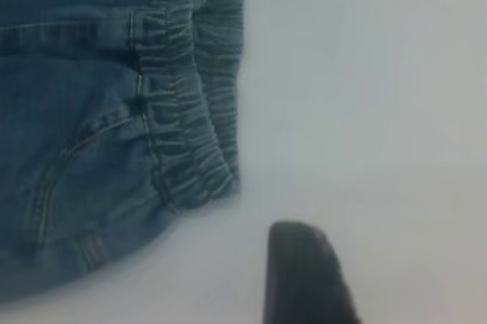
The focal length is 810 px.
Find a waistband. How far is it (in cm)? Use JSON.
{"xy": [187, 40], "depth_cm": 52.3}
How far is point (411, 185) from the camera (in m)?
0.450
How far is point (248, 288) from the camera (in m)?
0.423
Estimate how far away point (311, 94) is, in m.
0.495
